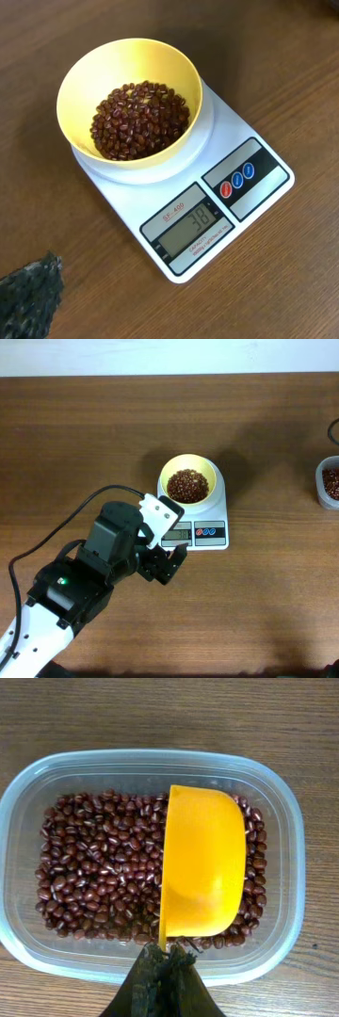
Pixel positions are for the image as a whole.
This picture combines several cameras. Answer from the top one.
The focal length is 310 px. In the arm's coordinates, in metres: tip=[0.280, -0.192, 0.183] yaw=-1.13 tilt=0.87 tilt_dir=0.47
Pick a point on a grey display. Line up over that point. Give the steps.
Grey display: pixel (190, 224)
Spot straight below the gripper: (214, 293)
Offset right in the image ≈ -0.021 m
Offset up in the image ≈ 0.057 m
Image right, in the arm's axes = (cos(yaw), sin(yaw)) = (cos(-1.13), sin(-1.13)) = (0.427, -0.904)
Image up, in the arm's axes = (-sin(yaw), cos(yaw)) = (0.904, 0.427)
Move = offset right · image right + offset up · image up = -0.021 · (0.427, -0.904) + 0.057 · (0.904, 0.427) = (0.043, 0.043) m
Goal = tip + move = (0.280, -0.192) + (0.043, 0.043) = (0.323, -0.149) m
Distance to move = √(0.043² + 0.043²) = 0.061 m
Lined up before moving (within 0.02 m)? 0.061 ≥ 0.02, so no
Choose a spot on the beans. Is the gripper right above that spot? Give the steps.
Beans: pixel (139, 117)
Spot straight below the gripper: (214, 293)
Offset right in the image ≈ -0.068 m
Offset up in the image ≈ 0.149 m
Image right, in the arm's axes = (cos(yaw), sin(yaw)) = (cos(-1.13), sin(-1.13)) = (0.427, -0.904)
Image up, in the arm's axes = (-sin(yaw), cos(yaw)) = (0.904, 0.427)
Move = offset right · image right + offset up · image up = -0.068 · (0.427, -0.904) + 0.149 · (0.904, 0.427) = (0.106, 0.125) m
Goal = tip + move = (0.280, -0.192) + (0.106, 0.125) = (0.386, -0.067) m
Distance to move = √(0.106² + 0.125²) = 0.164 m
Lined up (within 0.02 m)? 0.164 ≥ 0.02, so no
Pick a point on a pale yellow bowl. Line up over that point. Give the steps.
Pale yellow bowl: pixel (86, 75)
Spot straight below the gripper: (214, 293)
Offset right in the image ≈ -0.113 m
Offset up in the image ≈ 0.177 m
Image right, in the arm's axes = (cos(yaw), sin(yaw)) = (cos(-1.13), sin(-1.13)) = (0.427, -0.904)
Image up, in the arm's axes = (-sin(yaw), cos(yaw)) = (0.904, 0.427)
Move = offset right · image right + offset up · image up = -0.113 · (0.427, -0.904) + 0.177 · (0.904, 0.427) = (0.112, 0.178) m
Goal = tip + move = (0.280, -0.192) + (0.112, 0.178) = (0.392, -0.014) m
Distance to move = √(0.112² + 0.178²) = 0.210 m
Lined up before moving (within 0.02 m)? 0.210 ≥ 0.02, so no
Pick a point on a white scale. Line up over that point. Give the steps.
White scale: pixel (232, 138)
Spot straight below the gripper: (214, 293)
Offset right in the image ≈ 0.018 m
Offset up in the image ≈ 0.143 m
Image right, in the arm's axes = (cos(yaw), sin(yaw)) = (cos(-1.13), sin(-1.13)) = (0.427, -0.904)
Image up, in the arm's axes = (-sin(yaw), cos(yaw)) = (0.904, 0.427)
Move = offset right · image right + offset up · image up = 0.018 · (0.427, -0.904) + 0.143 · (0.904, 0.427) = (0.137, 0.045) m
Goal = tip + move = (0.280, -0.192) + (0.137, 0.045) = (0.417, -0.147) m
Distance to move = √(0.137² + 0.045²) = 0.144 m
Lined up before moving (within 0.02 m)? 0.144 ≥ 0.02, so no
